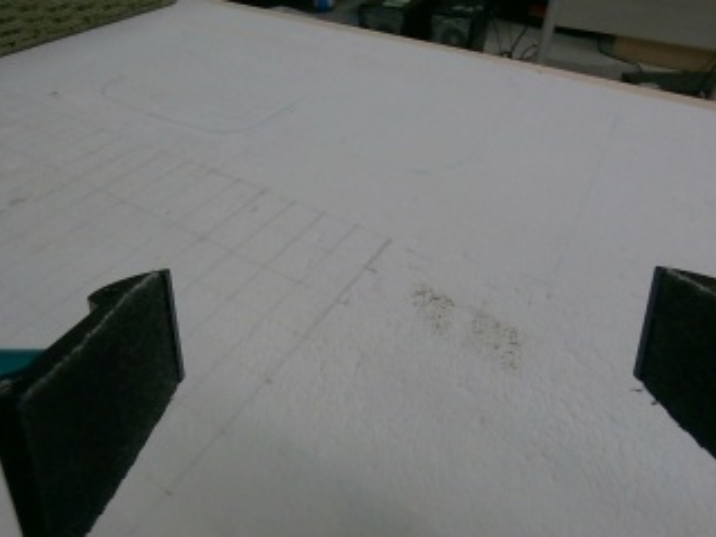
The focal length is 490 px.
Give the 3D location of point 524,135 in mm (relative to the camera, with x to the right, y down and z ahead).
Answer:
(109, -87, 319)

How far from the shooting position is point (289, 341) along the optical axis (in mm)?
190

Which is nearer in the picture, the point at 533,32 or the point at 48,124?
the point at 48,124

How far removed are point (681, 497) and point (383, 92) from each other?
0.307 metres

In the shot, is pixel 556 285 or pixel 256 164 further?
pixel 256 164

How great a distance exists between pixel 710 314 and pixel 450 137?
10.17 inches

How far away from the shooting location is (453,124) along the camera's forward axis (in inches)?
12.99

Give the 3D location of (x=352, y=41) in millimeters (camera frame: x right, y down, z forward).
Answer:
(-5, -212, 452)

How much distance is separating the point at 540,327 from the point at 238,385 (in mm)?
121

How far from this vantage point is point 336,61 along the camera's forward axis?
1.355ft

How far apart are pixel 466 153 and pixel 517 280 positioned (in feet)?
0.372

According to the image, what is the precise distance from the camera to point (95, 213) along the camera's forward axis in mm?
249

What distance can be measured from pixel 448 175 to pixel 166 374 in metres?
0.224

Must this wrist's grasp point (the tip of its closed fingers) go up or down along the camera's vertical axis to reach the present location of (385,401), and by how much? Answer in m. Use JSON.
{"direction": "down", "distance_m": 0.041}

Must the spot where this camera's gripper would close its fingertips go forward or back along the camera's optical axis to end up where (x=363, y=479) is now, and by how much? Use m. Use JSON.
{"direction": "forward", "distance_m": 0.039}

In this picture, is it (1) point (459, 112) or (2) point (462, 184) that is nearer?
(2) point (462, 184)

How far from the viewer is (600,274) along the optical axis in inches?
8.77

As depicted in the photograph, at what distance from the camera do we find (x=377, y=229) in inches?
9.60

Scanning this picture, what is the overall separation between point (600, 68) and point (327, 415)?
250.1cm

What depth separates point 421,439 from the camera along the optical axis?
0.161 m

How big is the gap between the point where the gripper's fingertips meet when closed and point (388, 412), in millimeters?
71

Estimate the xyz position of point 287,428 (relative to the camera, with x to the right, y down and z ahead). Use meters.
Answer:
(-0.024, 0.054, 0.163)

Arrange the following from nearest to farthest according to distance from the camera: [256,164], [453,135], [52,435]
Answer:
[52,435] → [256,164] → [453,135]

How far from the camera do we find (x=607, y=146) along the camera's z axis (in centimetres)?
31.1

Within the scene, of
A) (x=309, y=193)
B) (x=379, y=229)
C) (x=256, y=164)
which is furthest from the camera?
(x=256, y=164)

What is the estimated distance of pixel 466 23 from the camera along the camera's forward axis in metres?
1.616

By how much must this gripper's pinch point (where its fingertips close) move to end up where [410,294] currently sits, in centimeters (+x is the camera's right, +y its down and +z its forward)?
(1.5, 0.5, 9.9)
